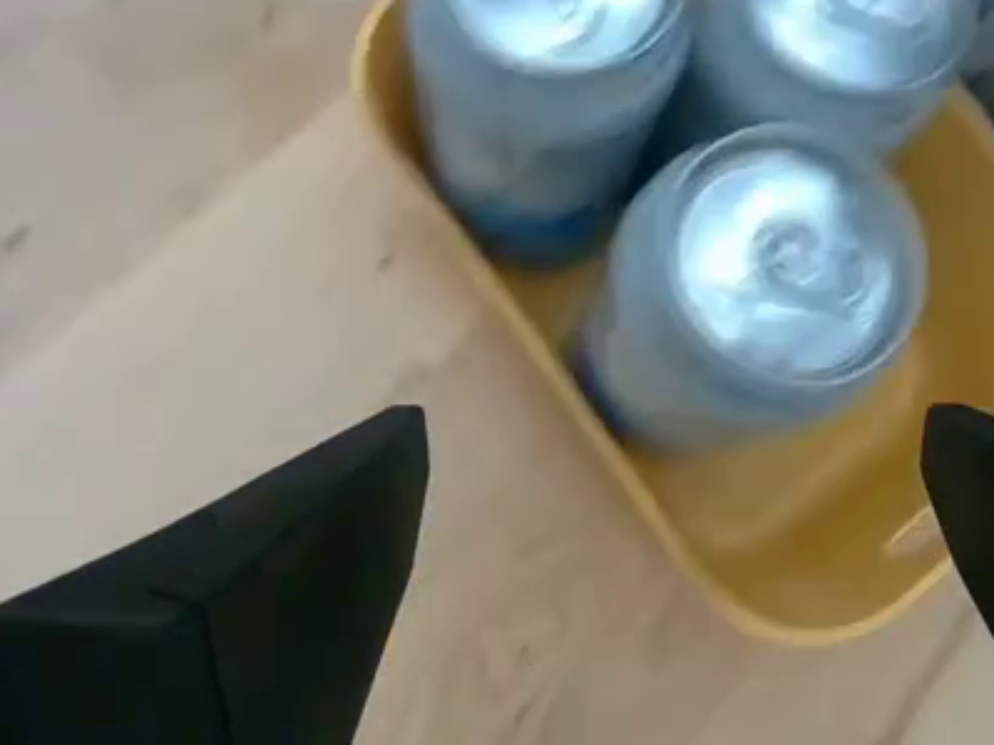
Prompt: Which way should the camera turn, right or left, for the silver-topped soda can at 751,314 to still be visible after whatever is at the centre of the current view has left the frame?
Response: right

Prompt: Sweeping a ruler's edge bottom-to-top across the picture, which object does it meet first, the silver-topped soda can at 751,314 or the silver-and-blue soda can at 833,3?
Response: the silver-topped soda can

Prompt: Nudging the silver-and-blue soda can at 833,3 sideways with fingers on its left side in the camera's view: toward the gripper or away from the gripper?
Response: away from the gripper

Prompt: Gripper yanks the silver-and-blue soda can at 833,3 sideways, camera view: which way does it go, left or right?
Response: left

